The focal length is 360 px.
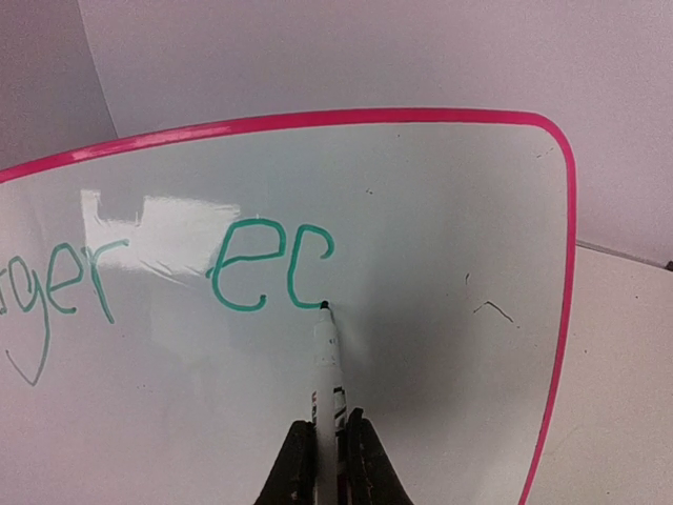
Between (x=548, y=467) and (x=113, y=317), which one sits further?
(x=548, y=467)

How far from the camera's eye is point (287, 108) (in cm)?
51.9

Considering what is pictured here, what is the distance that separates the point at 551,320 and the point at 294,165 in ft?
0.42

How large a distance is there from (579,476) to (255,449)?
305 millimetres

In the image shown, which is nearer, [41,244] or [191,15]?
[41,244]

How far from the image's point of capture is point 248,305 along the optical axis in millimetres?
130

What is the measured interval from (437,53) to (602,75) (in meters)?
0.21

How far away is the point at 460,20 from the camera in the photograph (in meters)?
0.34

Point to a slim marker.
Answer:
(327, 363)

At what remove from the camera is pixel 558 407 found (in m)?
0.29

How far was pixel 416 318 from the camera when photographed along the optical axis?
5.31 inches

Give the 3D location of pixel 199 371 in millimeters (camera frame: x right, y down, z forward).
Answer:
(-52, 47, 133)

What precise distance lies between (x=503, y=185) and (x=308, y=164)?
0.249 ft

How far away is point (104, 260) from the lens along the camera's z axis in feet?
0.41

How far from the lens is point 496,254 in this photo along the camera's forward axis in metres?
0.13

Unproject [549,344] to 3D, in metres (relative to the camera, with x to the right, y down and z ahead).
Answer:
(0.102, 0.042, 0.143)

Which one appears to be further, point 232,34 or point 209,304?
point 232,34

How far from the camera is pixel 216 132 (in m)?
0.12
